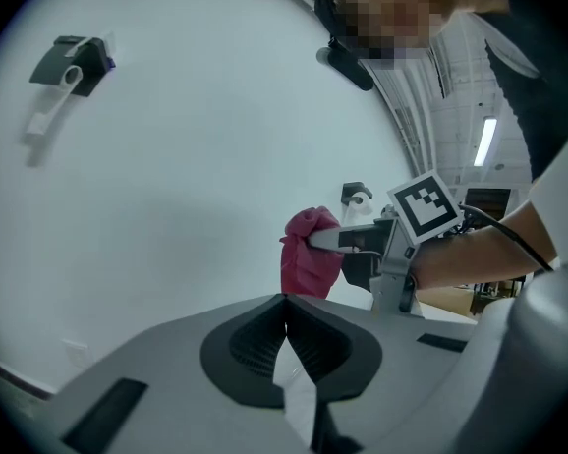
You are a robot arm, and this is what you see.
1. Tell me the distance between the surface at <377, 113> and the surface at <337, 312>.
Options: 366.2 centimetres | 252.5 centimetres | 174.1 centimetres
174.1 centimetres
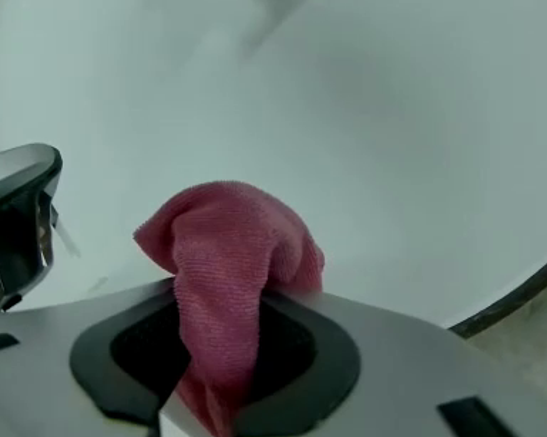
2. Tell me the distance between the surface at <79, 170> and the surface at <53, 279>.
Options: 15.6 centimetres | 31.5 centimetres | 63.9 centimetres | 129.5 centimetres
129.5 centimetres
